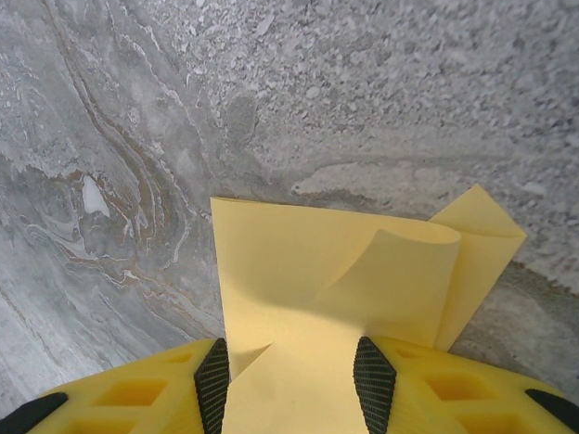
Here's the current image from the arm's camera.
**Question:** How far back from the lens is point <353, 255> in cm? Roughly is fine. Spell it out.
**Answer:** nine centimetres

**Question:** How far is point <439, 367> from where the picture was taken in cm? Roughly is fine. Spell it out.
**Answer:** seven centimetres

**Question:** What's the distance to point <212, 140> from the camera position in cm? Roughly is fine. Spell it out.
**Answer:** eleven centimetres

**Question:** What's the depth to point <233, 337> in cm? Roughly is fine. Spell it out.
**Answer:** twelve centimetres

**Question:** closer one? point <45, 195> / point <67, 367>
**Answer:** point <45, 195>

**Question:** how far away is point <233, 337> from point <439, 367>
Measure in cm. Roughly is fine. Spell it out.
**Answer:** seven centimetres

